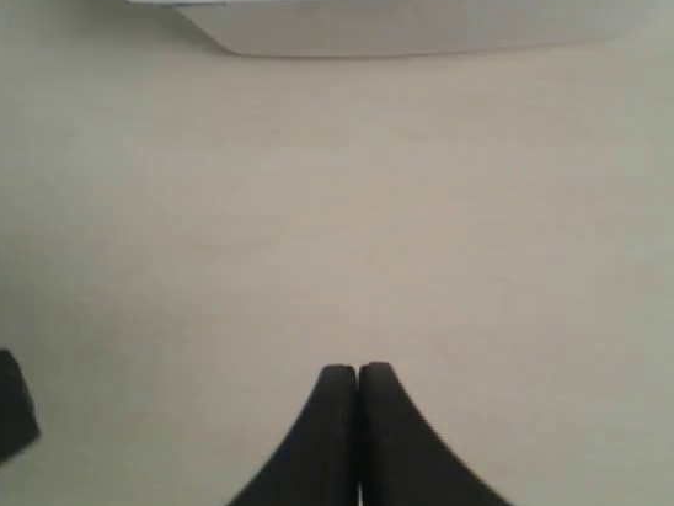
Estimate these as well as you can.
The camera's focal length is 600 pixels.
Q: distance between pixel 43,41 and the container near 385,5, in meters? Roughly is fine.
0.19 meters

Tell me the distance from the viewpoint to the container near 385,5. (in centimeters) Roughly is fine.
18 centimeters

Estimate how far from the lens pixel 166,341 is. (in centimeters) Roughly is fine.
25 centimeters

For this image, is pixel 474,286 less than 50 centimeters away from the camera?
Yes

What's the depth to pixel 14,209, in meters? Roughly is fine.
0.28 meters

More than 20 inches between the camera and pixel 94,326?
No

